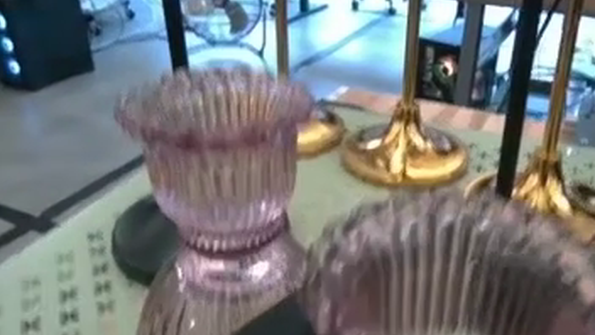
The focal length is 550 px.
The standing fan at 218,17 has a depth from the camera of 4.0 m.
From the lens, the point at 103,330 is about 0.2 m away.
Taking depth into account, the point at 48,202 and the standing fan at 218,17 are 2.1 m apart.
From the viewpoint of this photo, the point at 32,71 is 3.5 m away.
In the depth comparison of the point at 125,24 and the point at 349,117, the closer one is the point at 349,117.
